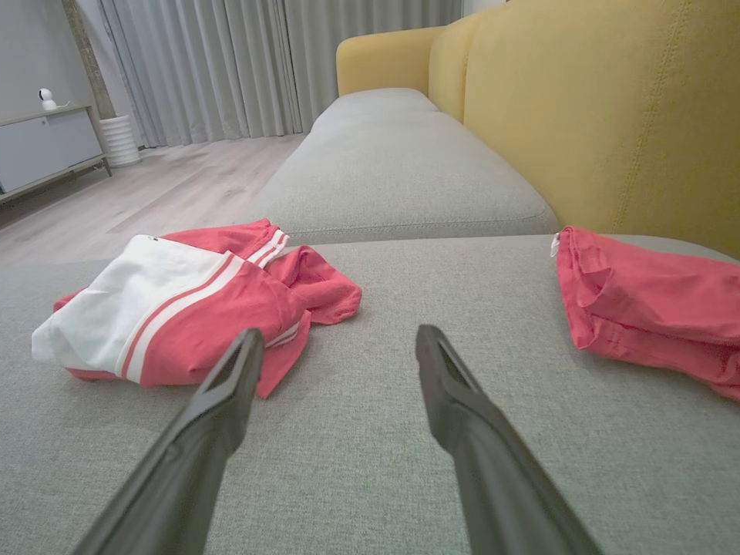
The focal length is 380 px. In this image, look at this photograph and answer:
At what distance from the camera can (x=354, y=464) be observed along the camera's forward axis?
19.6 centimetres

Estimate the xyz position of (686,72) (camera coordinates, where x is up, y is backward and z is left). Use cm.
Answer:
(23.8, -47.4, -36.6)

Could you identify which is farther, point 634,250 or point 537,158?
point 537,158

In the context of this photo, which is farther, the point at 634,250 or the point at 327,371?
the point at 634,250

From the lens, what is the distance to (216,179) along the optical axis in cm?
232.0

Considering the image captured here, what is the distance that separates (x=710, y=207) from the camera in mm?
533

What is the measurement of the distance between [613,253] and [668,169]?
1.066 feet

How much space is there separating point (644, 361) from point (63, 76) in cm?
379.0

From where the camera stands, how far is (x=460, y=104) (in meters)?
1.587

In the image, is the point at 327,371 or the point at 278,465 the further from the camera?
the point at 327,371

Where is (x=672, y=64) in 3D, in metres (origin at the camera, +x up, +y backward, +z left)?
(0.249, -0.479, -0.353)

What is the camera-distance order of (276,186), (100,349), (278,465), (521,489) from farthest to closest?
(276,186), (100,349), (278,465), (521,489)

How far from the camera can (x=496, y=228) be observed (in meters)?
0.607

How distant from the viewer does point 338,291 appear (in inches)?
11.88

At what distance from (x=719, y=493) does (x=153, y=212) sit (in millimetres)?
2148

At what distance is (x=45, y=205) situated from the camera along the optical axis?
219.5cm

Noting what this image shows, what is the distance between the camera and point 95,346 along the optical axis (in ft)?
0.735

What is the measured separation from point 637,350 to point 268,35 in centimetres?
383.5

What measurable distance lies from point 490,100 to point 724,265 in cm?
97.1

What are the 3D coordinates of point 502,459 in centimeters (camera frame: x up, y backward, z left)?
(-3.2, -6.7, -2.3)

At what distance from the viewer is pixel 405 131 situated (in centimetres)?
108.4

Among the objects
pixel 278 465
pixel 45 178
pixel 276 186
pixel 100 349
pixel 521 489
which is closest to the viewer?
pixel 521 489

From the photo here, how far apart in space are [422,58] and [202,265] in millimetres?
2711
